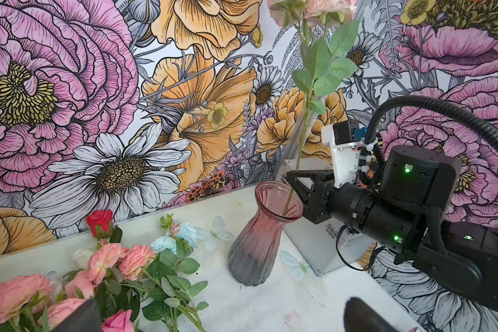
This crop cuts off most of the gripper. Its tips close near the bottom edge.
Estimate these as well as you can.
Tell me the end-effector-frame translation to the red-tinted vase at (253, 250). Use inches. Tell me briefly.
Move the gripper 2in right, 11in down and 13in forward.

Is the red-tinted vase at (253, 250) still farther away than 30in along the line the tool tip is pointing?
no

